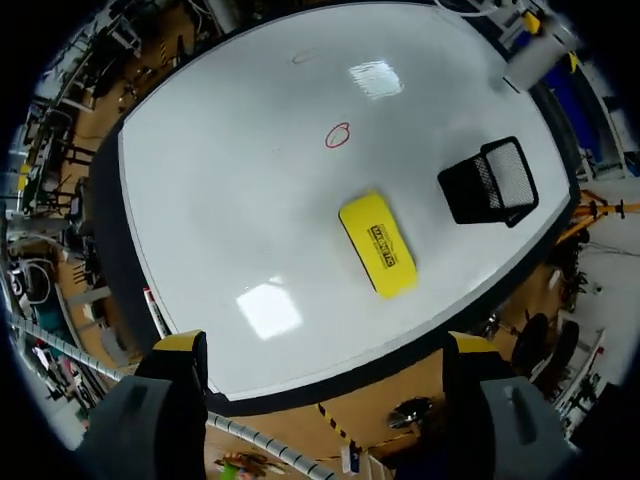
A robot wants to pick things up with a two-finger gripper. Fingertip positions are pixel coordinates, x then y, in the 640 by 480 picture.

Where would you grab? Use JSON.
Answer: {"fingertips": [[349, 260], [403, 231]]}

